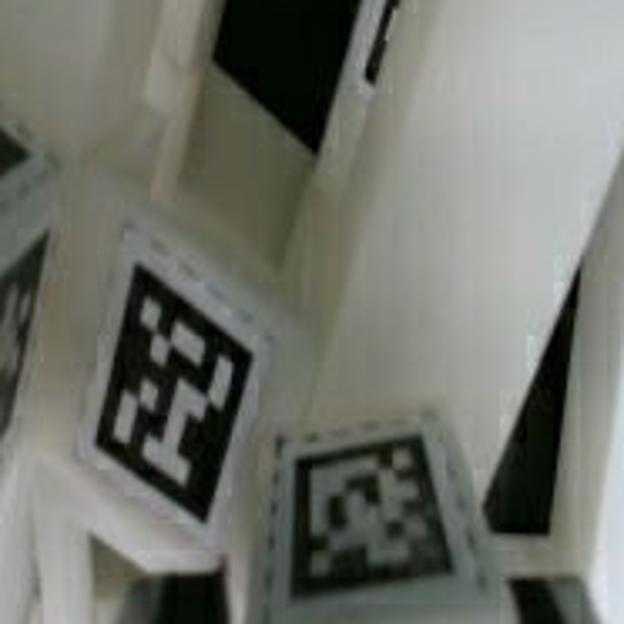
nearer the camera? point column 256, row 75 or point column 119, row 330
point column 119, row 330
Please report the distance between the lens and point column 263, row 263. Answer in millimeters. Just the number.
173
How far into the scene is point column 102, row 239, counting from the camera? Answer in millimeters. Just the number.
82
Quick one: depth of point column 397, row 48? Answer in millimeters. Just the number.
85
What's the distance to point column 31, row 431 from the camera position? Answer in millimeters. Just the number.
89
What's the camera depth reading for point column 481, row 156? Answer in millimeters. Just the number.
78
